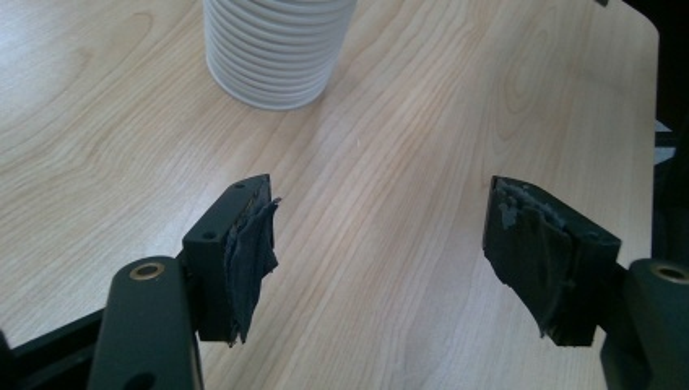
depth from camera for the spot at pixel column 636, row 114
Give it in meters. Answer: Approx. 0.305 meters
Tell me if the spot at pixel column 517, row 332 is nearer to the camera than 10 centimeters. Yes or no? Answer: No
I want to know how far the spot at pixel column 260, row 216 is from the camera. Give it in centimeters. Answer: Approx. 8.7 centimeters
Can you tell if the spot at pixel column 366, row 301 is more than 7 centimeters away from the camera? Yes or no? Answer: Yes
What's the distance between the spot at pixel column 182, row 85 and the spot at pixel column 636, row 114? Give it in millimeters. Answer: Approx. 361 millimeters
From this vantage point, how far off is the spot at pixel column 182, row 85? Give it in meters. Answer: Approx. 0.188 meters
